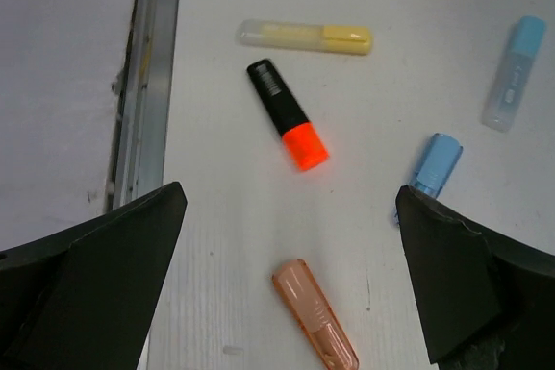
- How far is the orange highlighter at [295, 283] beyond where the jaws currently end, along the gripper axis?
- 0.5 inches
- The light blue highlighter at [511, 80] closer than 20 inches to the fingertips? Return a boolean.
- True
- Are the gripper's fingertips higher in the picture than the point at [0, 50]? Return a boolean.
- False
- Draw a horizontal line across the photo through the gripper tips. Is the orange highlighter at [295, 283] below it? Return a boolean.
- True
